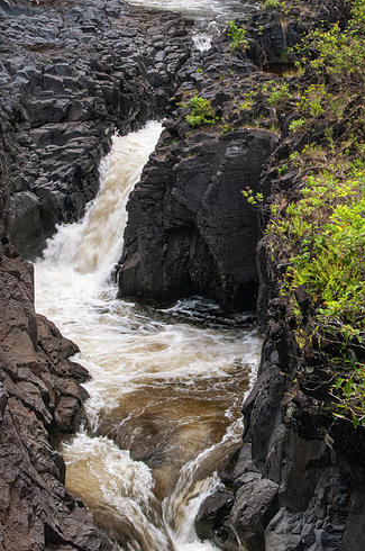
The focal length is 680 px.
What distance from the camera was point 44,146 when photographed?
1557cm

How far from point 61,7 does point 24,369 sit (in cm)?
1296

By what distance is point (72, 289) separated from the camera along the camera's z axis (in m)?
14.6

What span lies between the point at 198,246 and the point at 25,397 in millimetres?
5834

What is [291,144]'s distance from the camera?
36.6 feet

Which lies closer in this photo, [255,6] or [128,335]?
[128,335]

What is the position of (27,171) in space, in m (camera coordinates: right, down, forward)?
(-3.37, -2.28, 15.01)

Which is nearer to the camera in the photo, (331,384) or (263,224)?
(331,384)

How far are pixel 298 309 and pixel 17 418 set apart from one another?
3590 millimetres

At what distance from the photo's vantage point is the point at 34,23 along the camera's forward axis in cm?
1792

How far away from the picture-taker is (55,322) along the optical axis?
44.1 ft

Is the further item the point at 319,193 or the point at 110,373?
the point at 110,373

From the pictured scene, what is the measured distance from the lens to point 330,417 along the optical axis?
640cm

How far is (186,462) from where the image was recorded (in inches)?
379

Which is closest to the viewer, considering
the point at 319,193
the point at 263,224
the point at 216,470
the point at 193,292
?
the point at 319,193

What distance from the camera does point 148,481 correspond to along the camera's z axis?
372 inches

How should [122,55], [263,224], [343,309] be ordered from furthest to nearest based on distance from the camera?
[122,55] → [263,224] → [343,309]

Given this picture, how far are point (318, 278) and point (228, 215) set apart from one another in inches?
263

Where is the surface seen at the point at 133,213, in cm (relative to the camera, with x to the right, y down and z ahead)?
(-103, -132, 1435)

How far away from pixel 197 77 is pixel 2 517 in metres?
11.7

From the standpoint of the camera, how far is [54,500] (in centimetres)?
763

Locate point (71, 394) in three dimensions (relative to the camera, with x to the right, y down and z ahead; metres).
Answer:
(-1.63, 1.74, 10.36)

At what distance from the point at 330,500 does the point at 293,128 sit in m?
6.22
